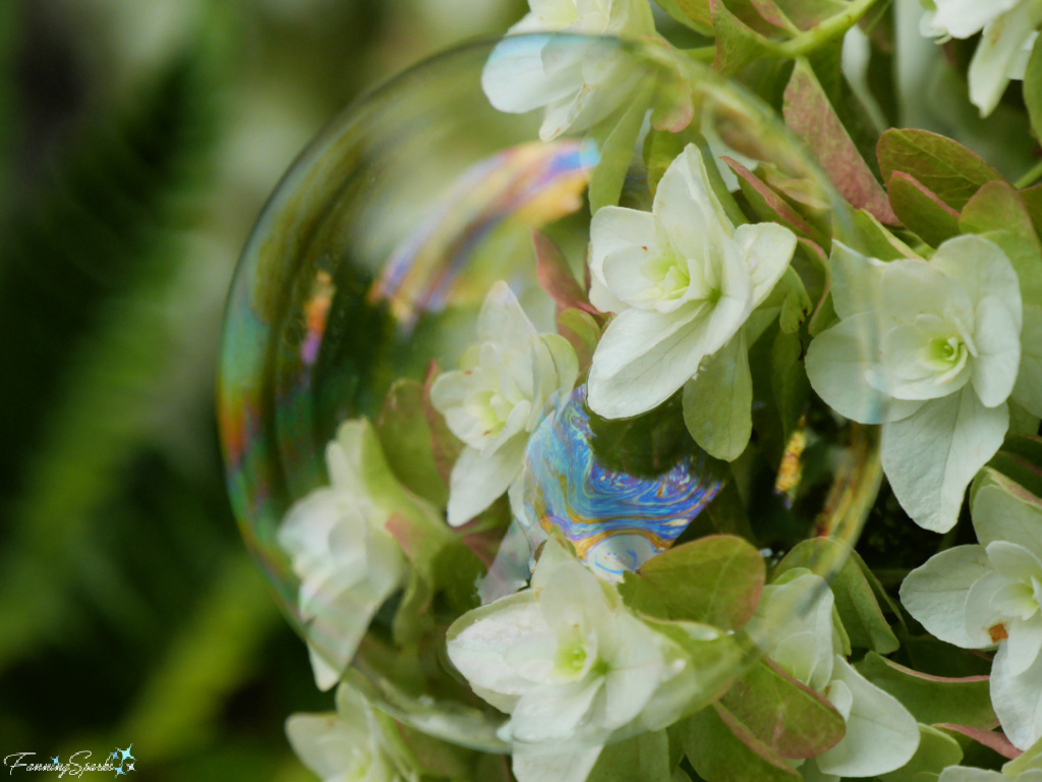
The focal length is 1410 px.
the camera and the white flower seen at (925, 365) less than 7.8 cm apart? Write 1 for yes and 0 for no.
0
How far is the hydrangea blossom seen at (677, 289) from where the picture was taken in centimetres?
About 18.2 cm.
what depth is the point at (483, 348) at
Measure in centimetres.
The depth is 20.1 cm.
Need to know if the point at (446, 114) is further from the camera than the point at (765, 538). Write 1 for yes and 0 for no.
1
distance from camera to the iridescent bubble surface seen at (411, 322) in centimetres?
It's 21.0 cm away.
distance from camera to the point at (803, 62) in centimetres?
21.4 cm from the camera.
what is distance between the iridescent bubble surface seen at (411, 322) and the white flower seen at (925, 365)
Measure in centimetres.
Around 7.4 cm, point to point.
